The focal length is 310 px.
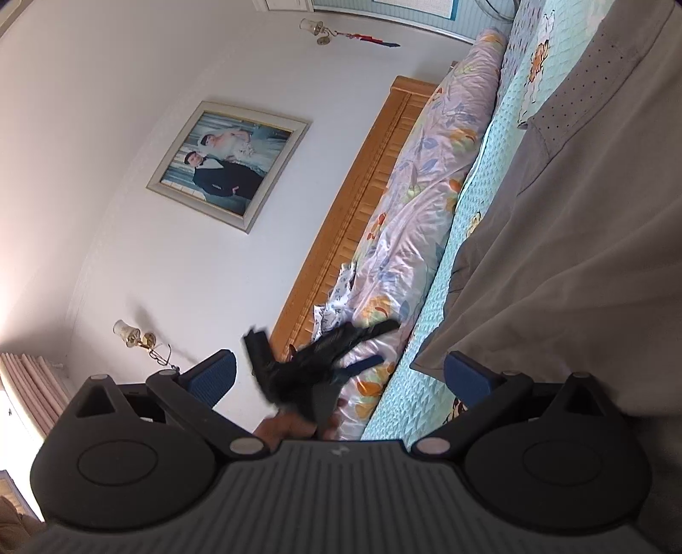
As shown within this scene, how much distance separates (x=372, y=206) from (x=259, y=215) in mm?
627

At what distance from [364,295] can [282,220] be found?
919 mm

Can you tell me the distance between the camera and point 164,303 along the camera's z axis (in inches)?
63.57

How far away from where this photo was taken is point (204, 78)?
6.211 feet

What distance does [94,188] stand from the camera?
1.581m

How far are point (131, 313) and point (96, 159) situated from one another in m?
1.047

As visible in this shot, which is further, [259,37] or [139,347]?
[259,37]

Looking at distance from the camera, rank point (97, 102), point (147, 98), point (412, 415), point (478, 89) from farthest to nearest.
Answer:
point (147, 98)
point (97, 102)
point (478, 89)
point (412, 415)

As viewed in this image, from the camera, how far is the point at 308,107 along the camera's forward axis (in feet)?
5.756

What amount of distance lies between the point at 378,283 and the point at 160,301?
140.0 cm

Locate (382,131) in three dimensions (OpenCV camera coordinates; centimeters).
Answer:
(19.7, -74.9, 150.2)

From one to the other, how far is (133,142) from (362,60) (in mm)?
1697

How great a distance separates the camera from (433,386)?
1.143 feet

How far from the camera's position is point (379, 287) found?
2.728ft

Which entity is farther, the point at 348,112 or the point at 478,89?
the point at 348,112

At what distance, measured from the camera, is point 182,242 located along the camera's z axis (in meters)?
1.670

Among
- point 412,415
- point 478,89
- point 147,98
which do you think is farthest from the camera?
point 147,98

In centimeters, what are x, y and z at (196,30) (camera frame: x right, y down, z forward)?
(-111.1, -186.6, 164.7)

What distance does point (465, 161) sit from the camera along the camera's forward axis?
0.832 meters

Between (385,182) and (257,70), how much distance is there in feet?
4.536

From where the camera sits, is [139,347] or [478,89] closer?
[478,89]

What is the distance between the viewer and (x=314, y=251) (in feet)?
4.746

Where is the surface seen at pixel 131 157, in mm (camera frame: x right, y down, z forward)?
(-1521, -867, 1783)
